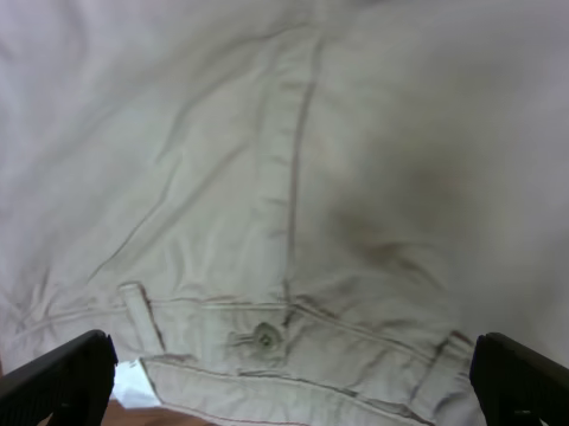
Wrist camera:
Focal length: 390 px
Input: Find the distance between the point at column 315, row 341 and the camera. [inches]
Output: 9.2 inches
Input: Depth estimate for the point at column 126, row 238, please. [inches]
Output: 9.9 inches
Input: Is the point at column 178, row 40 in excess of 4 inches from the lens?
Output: yep
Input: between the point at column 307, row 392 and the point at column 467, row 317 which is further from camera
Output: the point at column 307, row 392
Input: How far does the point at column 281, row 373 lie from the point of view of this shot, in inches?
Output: 9.6 inches
